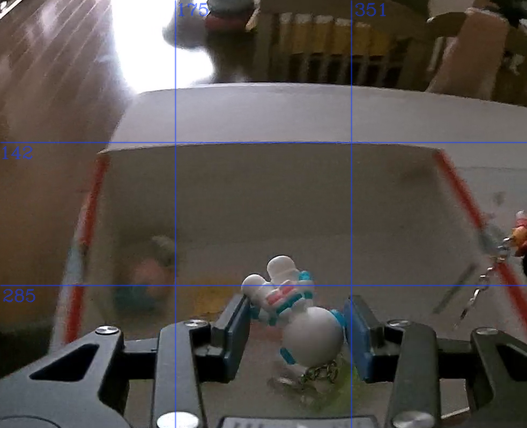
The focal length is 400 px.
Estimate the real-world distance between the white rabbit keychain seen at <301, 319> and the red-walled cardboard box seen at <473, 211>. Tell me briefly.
Straight line: 19.9 cm.
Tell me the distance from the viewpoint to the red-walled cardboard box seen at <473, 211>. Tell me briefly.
It's about 27.6 cm away.
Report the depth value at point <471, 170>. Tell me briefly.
It's 48.6 cm away.
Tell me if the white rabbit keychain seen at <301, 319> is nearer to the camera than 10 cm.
No.
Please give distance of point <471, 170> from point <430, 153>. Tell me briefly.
Straight line: 21.1 cm.
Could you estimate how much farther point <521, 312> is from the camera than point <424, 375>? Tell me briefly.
Approximately 14.4 cm.
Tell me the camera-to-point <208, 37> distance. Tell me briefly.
Point <208, 37> sits about 245.3 cm away.
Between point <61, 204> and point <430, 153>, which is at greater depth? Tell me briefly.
Farther: point <61, 204>
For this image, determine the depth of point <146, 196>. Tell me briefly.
I'd say 31.8 cm.
